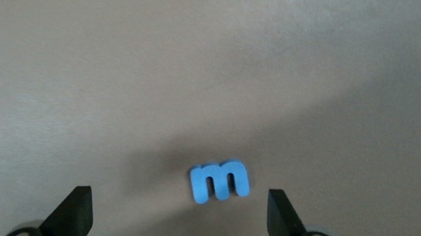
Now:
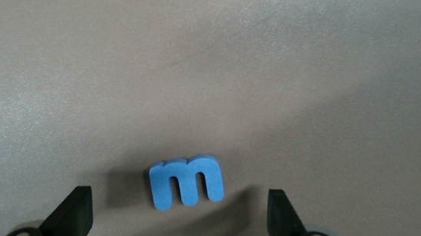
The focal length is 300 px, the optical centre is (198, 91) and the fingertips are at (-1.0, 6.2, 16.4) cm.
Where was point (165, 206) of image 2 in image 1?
[203, 200]
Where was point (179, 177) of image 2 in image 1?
[214, 177]
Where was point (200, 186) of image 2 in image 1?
[230, 184]
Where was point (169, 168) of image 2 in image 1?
[205, 170]
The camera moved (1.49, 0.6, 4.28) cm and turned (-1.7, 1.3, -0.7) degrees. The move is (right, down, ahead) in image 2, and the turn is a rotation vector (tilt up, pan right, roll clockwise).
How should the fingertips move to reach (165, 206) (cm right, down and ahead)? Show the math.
Match in image 1: (203, 200)
Lens distortion: small
Corrected for the turn = (203, 200) rotated by (1.7, -1.3, 0.7) degrees = (195, 190)
Disparity in x = 195 - 165 = 30 px
Pixels from centre = 195 - 198 = -3 px
Depth = (focal length · move right - pixels from centre · move ahead) / disparity = (300 · 1.49 - (-3) · 4.28) / 30 = (447 - (-12.84)) / 30 = 459.84 / 30 = 15.3 cm
Right of the camera = (x - centre x) · depth / focal length = (165 - 198) · 15.3 / 300 = -1.7 cm
Down from the camera = (y - centre y) · depth / focal length = (206 - 91) · 15.3 / 300 = 5.9 cm
From the fingertips = (right, down, depth) - fingertips = (-1.7, 5.9, 15.3) - (-1.0, 6.2, 16.4) = (-0.7, -0.3, -1.1) cm
Would the fingertips close on that exact spot? yes
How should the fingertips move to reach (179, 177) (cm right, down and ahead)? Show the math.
Match in image 1: (214, 177)
Lens distortion: small
Corrected for the turn = (214, 177) rotated by (1.7, -1.3, 0.7) degrees = (206, 168)
Disparity in x = 206 - 179 = 27 px
Pixels from centre = 206 - 198 = 8 px
Depth = (focal length · move right - pixels from centre · move ahead) / disparity = (300 · 1.49 - 8 · 4.28) / 27 = (447 - 34.24) / 27 = 412.76 / 27 = 15.3 cm
Right of the camera = (x - centre x) · depth / focal length = (179 - 198) · 15.3 / 300 = -1.0 cm
Down from the camera = (y - centre y) · depth / focal length = (177 - 91) · 15.3 / 300 = 4.4 cm
From the fingertips = (right, down, depth) - fingertips = (-1.0, 4.4, 15.3) - (-1.0, 6.2, 16.4) = (0.0, -1.8, -1.1) cm
Would the fingertips close on that exact spot? no
